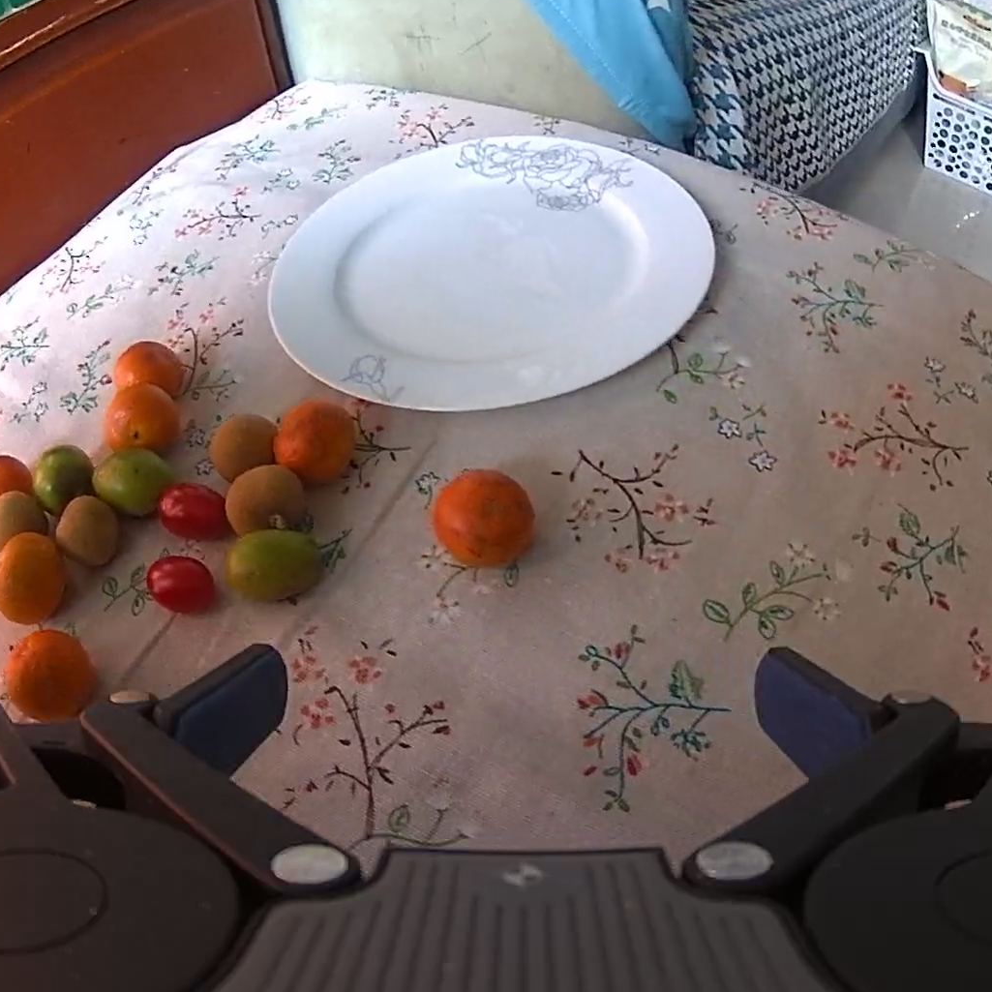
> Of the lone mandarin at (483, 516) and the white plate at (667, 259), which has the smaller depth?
The lone mandarin.
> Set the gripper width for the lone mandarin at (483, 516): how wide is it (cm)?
Just about 3.4 cm.
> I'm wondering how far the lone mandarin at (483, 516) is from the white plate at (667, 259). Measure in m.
Estimated: 0.157 m.
